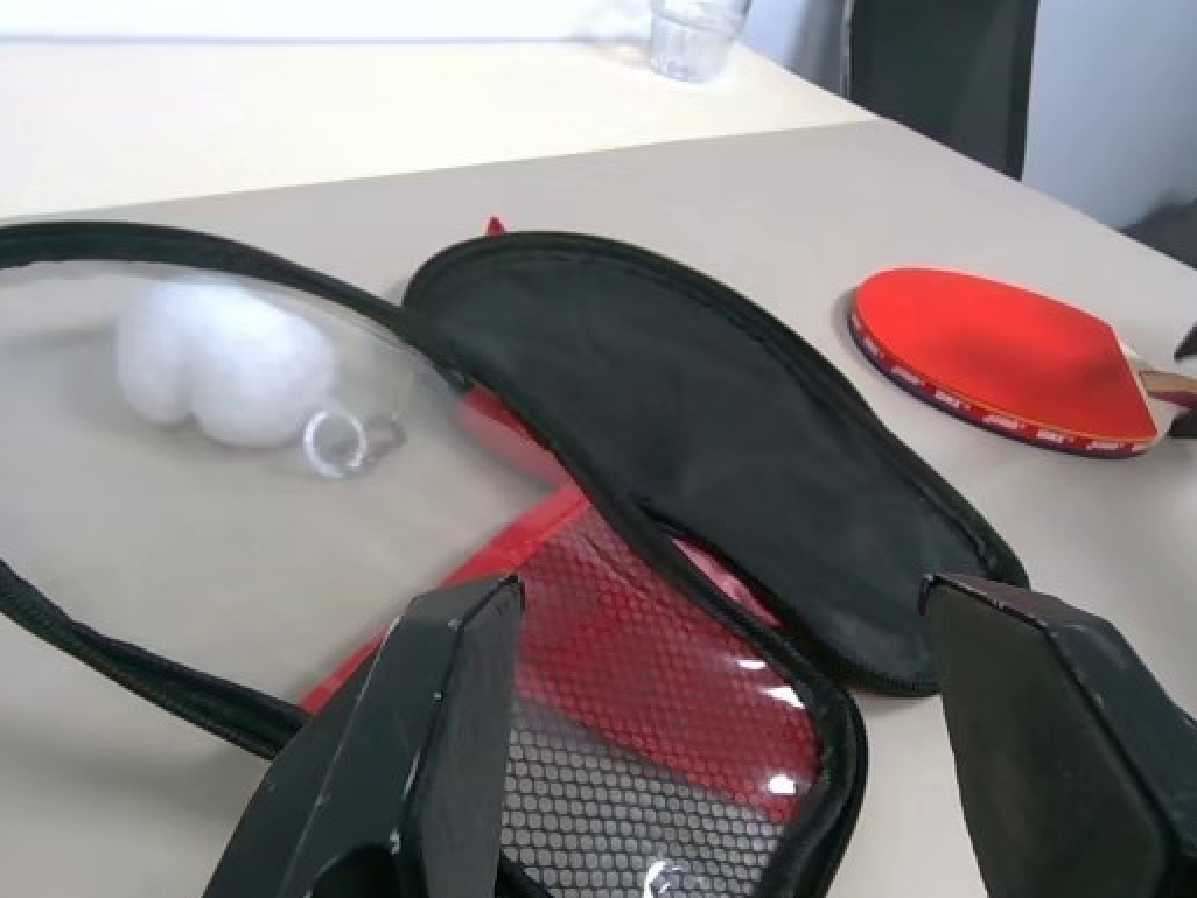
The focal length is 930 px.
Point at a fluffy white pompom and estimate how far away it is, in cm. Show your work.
Pixel: (218, 358)
Edge pixels: (117, 330), (329, 393)
Apparent size = sqrt((329 - 117)^2 + (393 - 330)^2) = 221 px
True size ≈ 6.6 cm
Depth = focal length * true size / apparent size = 930 * 6.6 / 221 = 27.8 cm
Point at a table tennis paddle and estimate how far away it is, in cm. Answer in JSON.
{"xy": [1020, 365], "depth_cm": 44.6}
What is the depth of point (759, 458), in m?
0.34
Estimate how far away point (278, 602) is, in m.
0.24
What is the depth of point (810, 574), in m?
0.29
